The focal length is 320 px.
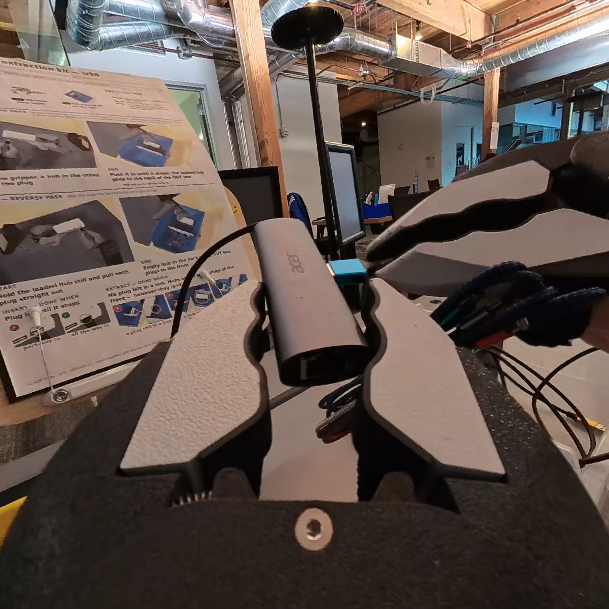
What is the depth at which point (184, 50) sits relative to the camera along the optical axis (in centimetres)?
345.1

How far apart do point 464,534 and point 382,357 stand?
0.145 feet

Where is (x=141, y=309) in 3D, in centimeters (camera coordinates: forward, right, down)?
(38.7, -19.1, 0.7)

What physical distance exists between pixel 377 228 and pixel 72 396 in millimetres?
2482

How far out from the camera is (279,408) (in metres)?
0.49

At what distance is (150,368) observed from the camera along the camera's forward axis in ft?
0.28

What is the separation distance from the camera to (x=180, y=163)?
0.46 m

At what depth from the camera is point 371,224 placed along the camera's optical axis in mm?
2549

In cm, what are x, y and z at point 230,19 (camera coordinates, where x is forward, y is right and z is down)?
(282.8, -62.9, -246.8)

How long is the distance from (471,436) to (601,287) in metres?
0.09

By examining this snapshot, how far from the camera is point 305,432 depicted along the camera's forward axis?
43.0cm

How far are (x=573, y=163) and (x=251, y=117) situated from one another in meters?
3.30

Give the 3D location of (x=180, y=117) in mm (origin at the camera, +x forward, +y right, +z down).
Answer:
(500, -188, -284)

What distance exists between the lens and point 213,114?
12.828ft

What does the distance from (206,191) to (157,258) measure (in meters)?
0.12

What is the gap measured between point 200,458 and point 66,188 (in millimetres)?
427

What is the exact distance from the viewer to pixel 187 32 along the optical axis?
3144 millimetres

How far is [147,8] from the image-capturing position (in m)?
2.75
